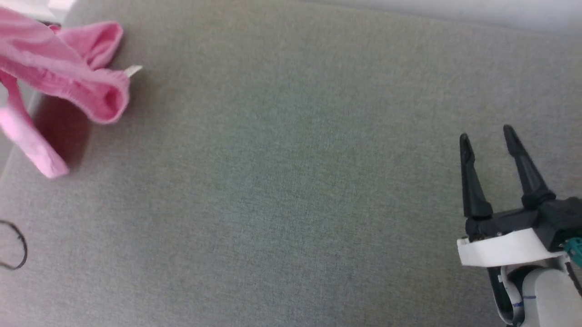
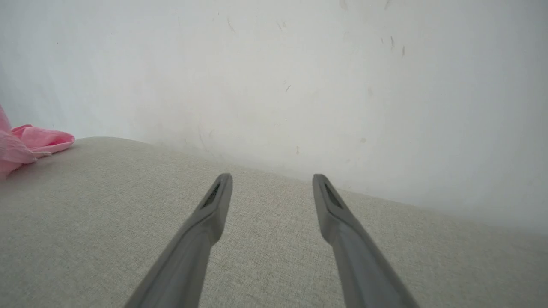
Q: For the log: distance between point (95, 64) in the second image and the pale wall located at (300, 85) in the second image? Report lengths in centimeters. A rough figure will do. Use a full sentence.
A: Point (95, 64) in the second image and the pale wall located at (300, 85) in the second image sit about 62cm from each other.
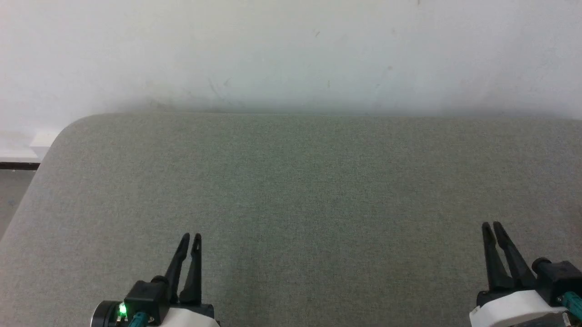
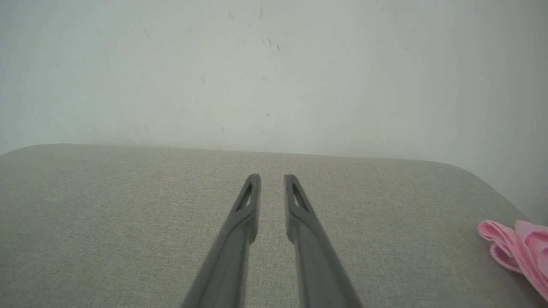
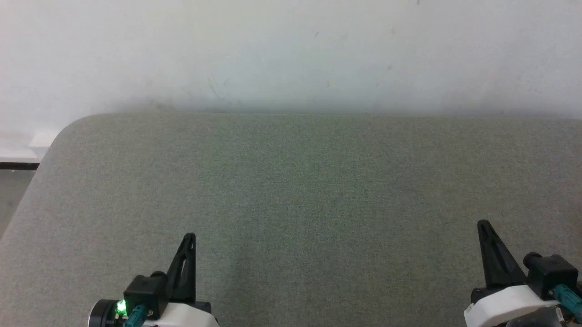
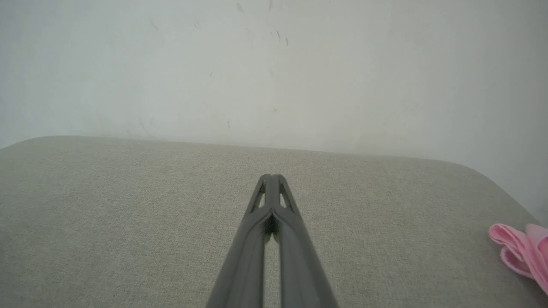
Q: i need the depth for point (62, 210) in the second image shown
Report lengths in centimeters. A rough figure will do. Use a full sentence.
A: By my estimate, point (62, 210) in the second image shown is 25cm from the camera.
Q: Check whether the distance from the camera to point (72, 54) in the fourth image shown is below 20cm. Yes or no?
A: no
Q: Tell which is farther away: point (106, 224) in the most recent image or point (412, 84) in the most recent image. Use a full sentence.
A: Of the pair point (106, 224) in the most recent image and point (412, 84) in the most recent image, the one farther out is point (412, 84) in the most recent image.
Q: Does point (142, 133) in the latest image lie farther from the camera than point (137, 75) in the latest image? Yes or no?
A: yes
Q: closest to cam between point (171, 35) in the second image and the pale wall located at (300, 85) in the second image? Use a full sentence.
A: Between point (171, 35) in the second image and the pale wall located at (300, 85) in the second image, the one more in the foreground is the pale wall located at (300, 85) in the second image.
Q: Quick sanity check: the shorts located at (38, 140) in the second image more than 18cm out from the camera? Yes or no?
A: yes
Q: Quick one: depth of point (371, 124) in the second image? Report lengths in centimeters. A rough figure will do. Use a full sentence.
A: By my estimate, point (371, 124) in the second image is 37cm from the camera.
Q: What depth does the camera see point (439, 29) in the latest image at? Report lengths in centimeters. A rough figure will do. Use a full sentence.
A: The distance from the camera to point (439, 29) in the latest image comes out to 38cm.
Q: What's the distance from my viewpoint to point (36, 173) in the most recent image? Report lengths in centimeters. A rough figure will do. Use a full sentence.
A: In camera coordinates, point (36, 173) in the most recent image has a depth of 34cm.
